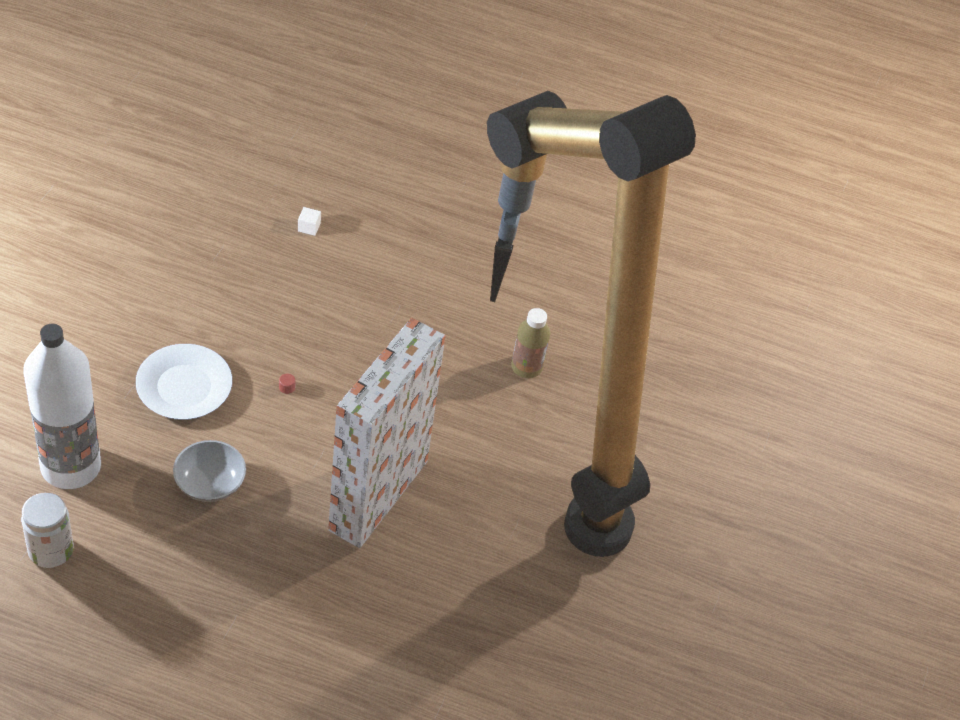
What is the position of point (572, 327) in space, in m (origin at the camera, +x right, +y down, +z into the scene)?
(0.153, -0.054, 2.756)

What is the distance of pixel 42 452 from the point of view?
2.40 meters

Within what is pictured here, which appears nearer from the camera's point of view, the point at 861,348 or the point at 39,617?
the point at 39,617

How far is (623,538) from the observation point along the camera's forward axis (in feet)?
8.09

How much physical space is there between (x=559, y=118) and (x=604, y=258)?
0.78 meters

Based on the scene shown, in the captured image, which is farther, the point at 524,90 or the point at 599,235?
the point at 524,90

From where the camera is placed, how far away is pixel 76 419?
2.34 meters

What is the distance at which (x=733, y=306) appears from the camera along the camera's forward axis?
111.18 inches

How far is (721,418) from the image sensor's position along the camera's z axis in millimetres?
2671

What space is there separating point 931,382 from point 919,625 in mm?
474

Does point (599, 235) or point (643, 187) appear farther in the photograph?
point (599, 235)

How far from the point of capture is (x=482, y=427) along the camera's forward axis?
2.61m

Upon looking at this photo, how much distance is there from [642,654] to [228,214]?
103.8 cm

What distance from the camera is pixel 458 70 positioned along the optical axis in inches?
122.82

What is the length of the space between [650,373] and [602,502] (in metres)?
0.40

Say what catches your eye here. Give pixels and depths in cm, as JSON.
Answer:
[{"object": "jar", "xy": [47, 530], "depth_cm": 229.6}, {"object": "cylinder", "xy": [287, 383], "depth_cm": 259.5}]

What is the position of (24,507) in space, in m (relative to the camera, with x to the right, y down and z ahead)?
(-0.629, 0.204, 2.306)

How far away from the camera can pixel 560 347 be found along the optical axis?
8.947 feet
